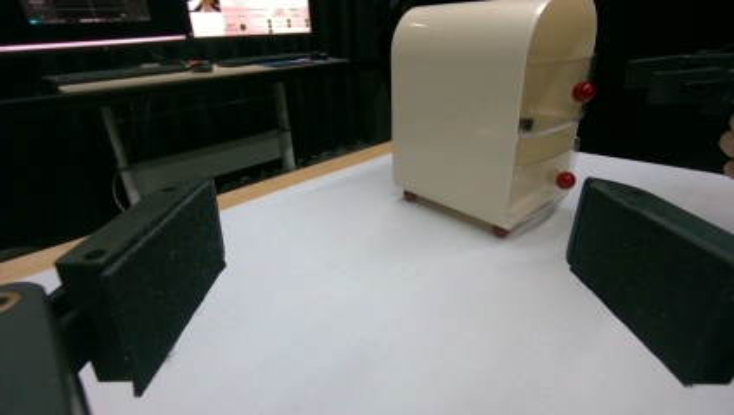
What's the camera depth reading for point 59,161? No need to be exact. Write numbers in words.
One hundred sixty centimetres

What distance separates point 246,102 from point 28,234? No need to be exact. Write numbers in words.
One hundred seventeen centimetres

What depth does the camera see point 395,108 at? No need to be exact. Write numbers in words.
Forty-one centimetres

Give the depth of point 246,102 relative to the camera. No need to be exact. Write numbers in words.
Two hundred twelve centimetres

